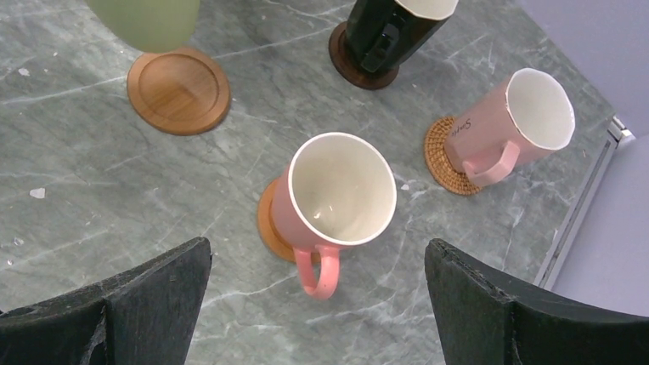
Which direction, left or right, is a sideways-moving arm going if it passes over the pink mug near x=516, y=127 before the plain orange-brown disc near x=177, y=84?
left
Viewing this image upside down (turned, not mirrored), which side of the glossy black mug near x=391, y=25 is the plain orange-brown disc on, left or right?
right
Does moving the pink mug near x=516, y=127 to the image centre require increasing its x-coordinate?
no
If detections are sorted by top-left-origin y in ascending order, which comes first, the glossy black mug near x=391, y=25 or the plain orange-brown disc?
the glossy black mug
